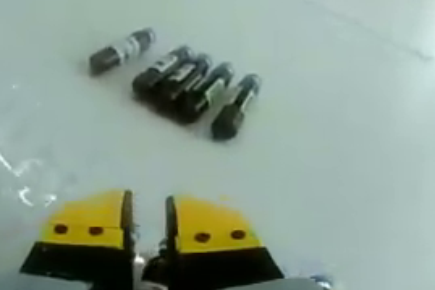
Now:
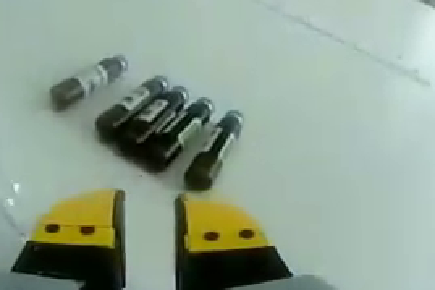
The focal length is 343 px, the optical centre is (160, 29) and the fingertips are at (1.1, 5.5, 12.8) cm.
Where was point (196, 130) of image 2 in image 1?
[220, 89]
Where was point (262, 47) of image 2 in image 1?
[276, 25]
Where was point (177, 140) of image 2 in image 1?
[204, 96]
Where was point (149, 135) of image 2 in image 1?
[180, 93]
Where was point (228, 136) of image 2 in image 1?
[248, 93]
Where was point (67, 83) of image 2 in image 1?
[104, 51]
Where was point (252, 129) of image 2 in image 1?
[269, 91]
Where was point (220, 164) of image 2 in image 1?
[243, 115]
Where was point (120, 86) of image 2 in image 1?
[151, 54]
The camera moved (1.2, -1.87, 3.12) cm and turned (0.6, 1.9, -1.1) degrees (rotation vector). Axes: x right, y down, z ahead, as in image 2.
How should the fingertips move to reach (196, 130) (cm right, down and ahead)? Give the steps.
In image 1: (220, 89)
Lens distortion: small
With the camera's turn undone = (220, 89) rotated by (-0.6, -1.9, 1.1) degrees = (207, 93)
Shift in y = 93 − 130 = -37 px
Pixels from centre = 93 − 29 = 64 px
Depth = (focal length × move down − pixels from centre × move ahead) / shift = (343 × (-1.87) − 64 × 3.12) / (-37) = (-641.41 − 199.68) / (-37) = -841.09 / (-37) = 22.7 cm
Right of the camera ≈ 2.4 cm
Down from the camera ≈ 6.9 cm
From the fingertips = (right, down, depth) − fingertips = (2.4, 6.9, 22.7) − (1.1, 5.5, 12.8) = (1.3, 1.4, 9.9) cm
Between the fingers? no
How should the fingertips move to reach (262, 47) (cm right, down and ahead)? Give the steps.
In image 1: (276, 25)
Lens distortion: too large to triangulate
Depth ≈ 36.8 cm
Right of the camera ≈ 11.3 cm
Down from the camera ≈ 2.0 cm
From the fingertips = (right, down, depth) − fingertips = (11.3, 2.0, 36.8) − (1.1, 5.5, 12.8) = (10.2, -3.5, 24.0) cm
Between the fingers? no
